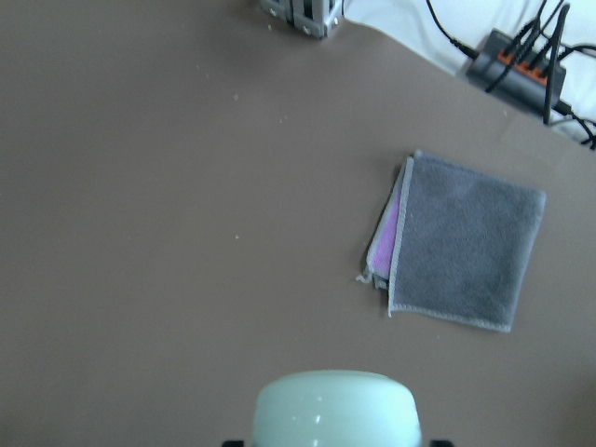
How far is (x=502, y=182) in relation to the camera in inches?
14.37

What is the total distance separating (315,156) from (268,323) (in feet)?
0.505

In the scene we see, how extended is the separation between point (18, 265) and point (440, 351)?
0.390m

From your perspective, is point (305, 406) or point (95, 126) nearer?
point (305, 406)

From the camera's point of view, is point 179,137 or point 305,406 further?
point 179,137

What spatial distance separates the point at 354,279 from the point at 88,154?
269mm

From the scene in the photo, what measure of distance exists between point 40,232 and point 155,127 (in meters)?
0.145

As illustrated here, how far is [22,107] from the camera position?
40.4 centimetres

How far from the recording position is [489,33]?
467mm

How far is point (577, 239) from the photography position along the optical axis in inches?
14.50

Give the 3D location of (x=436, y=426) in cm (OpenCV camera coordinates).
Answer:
(11.7, 17.5, 36.9)

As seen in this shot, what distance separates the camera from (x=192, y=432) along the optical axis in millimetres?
380

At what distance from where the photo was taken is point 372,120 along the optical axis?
15.08 inches

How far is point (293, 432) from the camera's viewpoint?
0.127 m

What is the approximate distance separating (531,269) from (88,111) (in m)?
0.422

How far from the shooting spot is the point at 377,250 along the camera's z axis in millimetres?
372

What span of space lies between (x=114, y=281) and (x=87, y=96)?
6.86 inches

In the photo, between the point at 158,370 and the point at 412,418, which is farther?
the point at 158,370

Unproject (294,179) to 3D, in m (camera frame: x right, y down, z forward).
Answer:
(-0.004, -0.038, 0.386)

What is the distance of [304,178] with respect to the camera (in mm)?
385

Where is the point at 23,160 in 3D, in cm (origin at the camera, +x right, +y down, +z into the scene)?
(-25.8, -5.8, 40.2)
